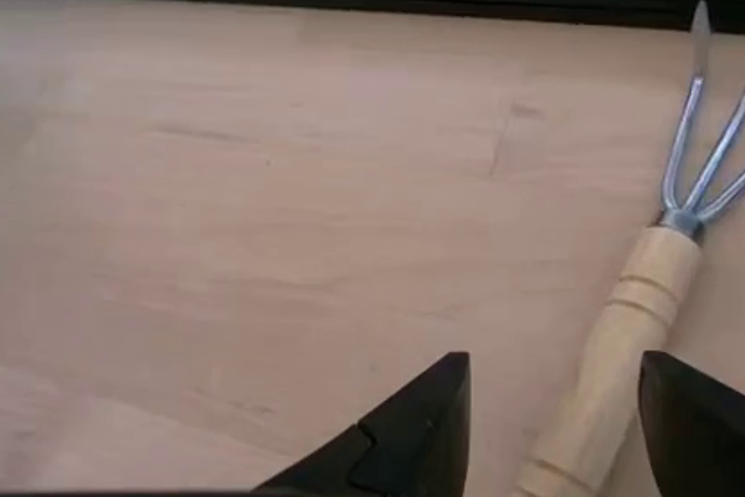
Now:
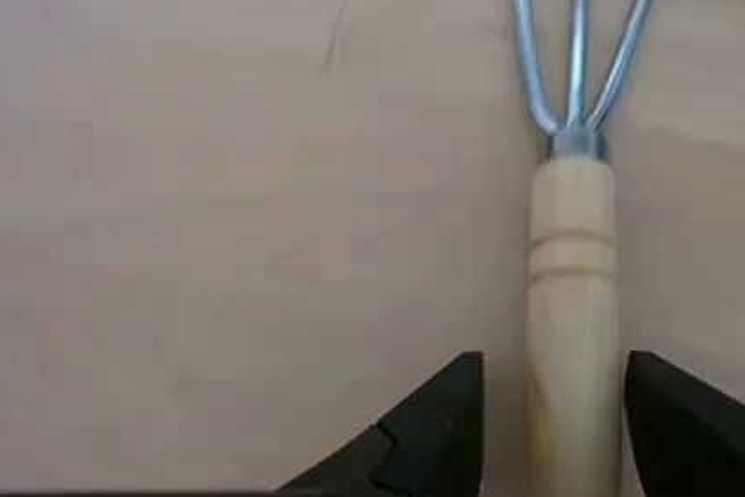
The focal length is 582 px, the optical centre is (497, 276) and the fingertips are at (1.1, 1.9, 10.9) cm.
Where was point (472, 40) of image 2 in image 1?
[623, 149]
